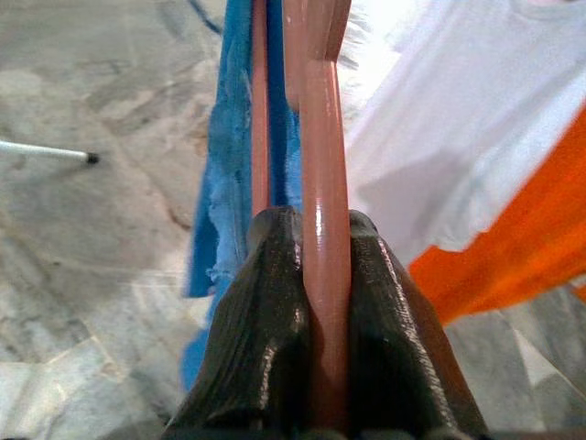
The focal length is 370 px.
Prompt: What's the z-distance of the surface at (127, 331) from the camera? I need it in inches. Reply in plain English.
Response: Depth: 30.6 inches.

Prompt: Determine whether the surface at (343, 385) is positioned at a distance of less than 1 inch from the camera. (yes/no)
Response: No

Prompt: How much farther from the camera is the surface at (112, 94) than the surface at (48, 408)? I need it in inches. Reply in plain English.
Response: Depth difference is 18.0 inches.

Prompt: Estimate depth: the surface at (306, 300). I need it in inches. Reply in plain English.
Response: About 2.4 inches from the camera.

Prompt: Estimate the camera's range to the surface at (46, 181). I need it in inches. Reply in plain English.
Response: Approximately 36.1 inches.

